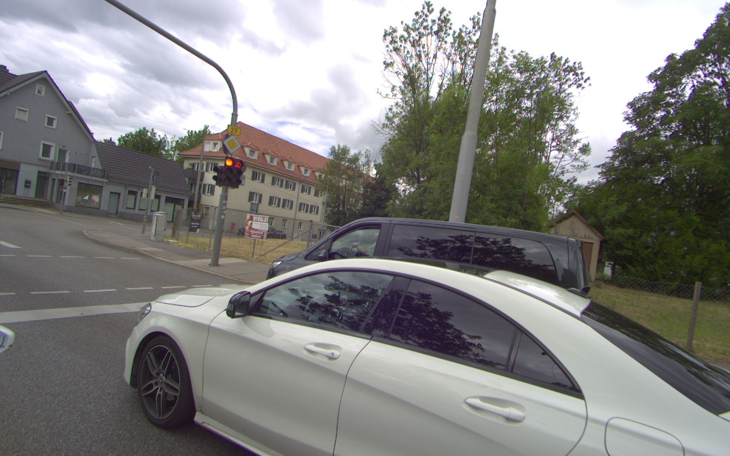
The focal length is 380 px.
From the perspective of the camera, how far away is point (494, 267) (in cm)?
218

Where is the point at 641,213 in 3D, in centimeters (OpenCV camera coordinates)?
(1462, -126, 1997)

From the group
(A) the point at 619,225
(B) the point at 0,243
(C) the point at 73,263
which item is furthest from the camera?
(A) the point at 619,225

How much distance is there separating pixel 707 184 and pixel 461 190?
1995 centimetres

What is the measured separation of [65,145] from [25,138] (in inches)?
121

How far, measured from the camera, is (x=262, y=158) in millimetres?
54332

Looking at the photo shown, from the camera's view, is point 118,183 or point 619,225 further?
point 118,183

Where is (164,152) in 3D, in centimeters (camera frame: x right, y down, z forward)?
(-2733, -1118, 5079)

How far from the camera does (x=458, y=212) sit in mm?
9509

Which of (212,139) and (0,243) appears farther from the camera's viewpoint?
(212,139)

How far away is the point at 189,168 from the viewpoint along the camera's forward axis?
52.3 m

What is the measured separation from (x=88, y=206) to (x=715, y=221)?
48.1 meters

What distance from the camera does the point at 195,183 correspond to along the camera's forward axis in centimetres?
5139

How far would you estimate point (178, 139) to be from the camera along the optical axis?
58318 mm

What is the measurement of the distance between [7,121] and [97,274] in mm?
37572

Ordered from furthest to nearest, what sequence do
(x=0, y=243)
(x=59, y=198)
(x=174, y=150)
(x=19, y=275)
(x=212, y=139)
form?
1. (x=174, y=150)
2. (x=212, y=139)
3. (x=59, y=198)
4. (x=0, y=243)
5. (x=19, y=275)

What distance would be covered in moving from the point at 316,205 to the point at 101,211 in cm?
3299

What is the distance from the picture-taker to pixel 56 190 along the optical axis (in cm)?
3547

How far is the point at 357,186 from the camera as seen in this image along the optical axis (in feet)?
143

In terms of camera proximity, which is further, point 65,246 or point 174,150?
point 174,150

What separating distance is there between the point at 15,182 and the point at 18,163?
67.5 inches

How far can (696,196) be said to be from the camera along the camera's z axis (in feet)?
63.5

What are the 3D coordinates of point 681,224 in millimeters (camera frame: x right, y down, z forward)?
(16166, -706, 19266)
